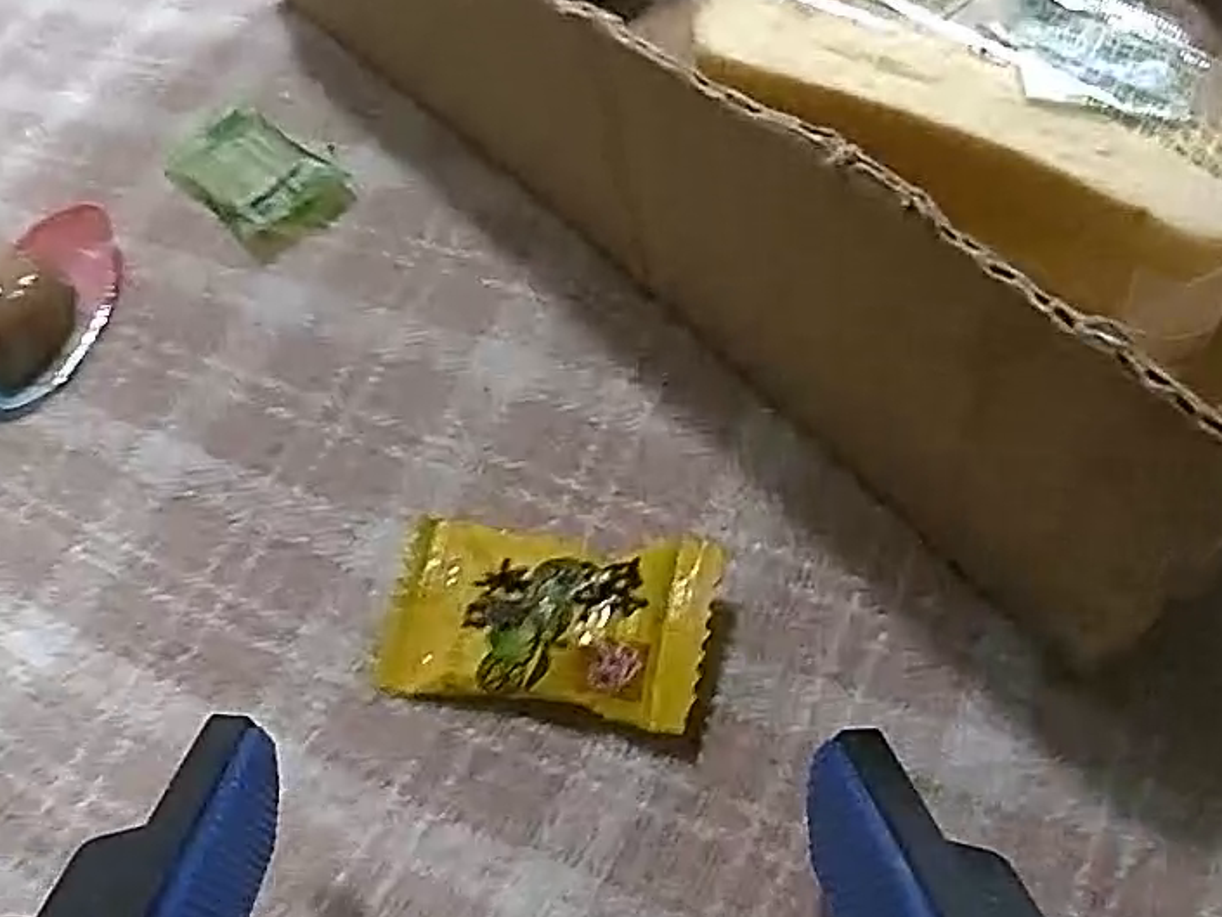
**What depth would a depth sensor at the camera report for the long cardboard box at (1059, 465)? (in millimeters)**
114

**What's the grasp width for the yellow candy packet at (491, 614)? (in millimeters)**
23

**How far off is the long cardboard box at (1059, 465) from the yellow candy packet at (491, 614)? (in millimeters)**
81

